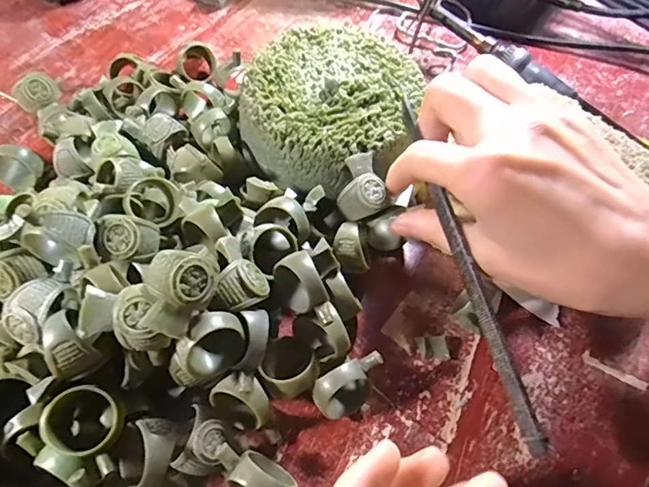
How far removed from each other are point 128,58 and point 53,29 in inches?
4.06

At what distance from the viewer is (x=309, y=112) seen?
24.7 cm

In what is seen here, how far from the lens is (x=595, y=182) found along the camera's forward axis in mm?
169

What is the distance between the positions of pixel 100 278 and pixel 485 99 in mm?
166

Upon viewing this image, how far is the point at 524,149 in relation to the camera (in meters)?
0.168

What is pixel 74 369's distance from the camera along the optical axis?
17.6 centimetres

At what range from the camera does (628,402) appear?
214 millimetres

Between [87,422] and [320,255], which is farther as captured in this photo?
[320,255]

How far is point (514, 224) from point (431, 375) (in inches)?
3.37

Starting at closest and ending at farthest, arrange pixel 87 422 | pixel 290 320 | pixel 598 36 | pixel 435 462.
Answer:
pixel 435 462 < pixel 87 422 < pixel 290 320 < pixel 598 36

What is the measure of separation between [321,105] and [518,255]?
0.128 meters

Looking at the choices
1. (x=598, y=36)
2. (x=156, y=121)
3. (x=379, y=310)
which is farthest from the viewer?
(x=598, y=36)

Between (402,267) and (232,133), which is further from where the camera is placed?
(232,133)

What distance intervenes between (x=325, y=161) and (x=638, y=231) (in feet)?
0.459

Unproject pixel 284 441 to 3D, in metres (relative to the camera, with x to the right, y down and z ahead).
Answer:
(-0.017, 0.084, 0.202)

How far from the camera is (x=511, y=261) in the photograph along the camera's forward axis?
0.601ft

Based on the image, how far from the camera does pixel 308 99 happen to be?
250mm

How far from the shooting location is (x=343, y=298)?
21.5cm

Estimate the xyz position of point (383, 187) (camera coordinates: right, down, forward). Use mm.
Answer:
(29, -28, 234)

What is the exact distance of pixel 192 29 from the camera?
36.0 centimetres

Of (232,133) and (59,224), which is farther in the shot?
(232,133)

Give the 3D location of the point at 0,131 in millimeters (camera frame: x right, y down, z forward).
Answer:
(-205, -71, 299)

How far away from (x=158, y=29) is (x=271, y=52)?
0.142 metres
